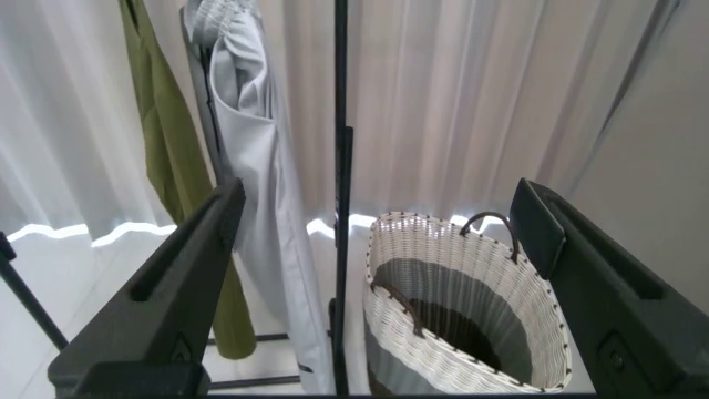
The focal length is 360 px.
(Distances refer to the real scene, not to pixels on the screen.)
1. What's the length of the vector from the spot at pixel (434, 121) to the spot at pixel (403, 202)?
39.9cm.
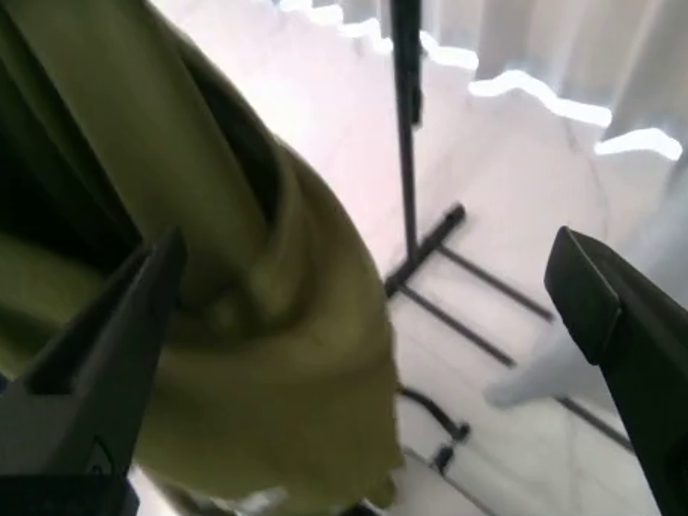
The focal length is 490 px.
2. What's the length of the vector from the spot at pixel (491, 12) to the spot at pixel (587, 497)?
116.7cm.
